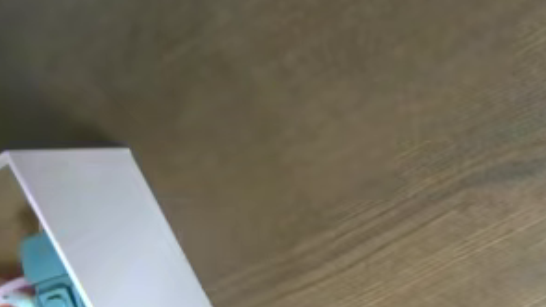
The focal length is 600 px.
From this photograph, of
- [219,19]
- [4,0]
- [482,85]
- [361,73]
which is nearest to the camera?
[482,85]

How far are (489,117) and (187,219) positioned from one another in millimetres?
211

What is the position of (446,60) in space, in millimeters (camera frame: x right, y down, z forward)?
(106, -57, 356)

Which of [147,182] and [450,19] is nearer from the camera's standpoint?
[450,19]

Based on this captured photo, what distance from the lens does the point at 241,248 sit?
1.338 feet

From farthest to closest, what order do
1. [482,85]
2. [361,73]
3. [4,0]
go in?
[4,0]
[361,73]
[482,85]

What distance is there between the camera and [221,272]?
414 mm

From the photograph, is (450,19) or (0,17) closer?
(450,19)

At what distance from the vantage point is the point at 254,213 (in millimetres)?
404

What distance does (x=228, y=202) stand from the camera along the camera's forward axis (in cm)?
41.1

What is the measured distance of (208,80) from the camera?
414 millimetres

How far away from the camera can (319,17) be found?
1.265 feet

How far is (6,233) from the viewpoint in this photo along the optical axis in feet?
1.53

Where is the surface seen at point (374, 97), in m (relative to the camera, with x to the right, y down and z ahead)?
(0.064, -0.035, 0.373)

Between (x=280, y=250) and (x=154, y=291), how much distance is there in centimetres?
8.0

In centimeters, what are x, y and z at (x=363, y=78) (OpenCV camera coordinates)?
(5.8, -4.7, 37.5)

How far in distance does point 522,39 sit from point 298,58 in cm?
14.0

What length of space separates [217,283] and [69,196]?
112 mm

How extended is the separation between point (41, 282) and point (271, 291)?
13.4 centimetres

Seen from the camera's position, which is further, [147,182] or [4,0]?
[4,0]

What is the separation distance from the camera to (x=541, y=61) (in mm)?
335

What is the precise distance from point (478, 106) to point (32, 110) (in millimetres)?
312

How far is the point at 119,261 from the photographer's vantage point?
366 mm
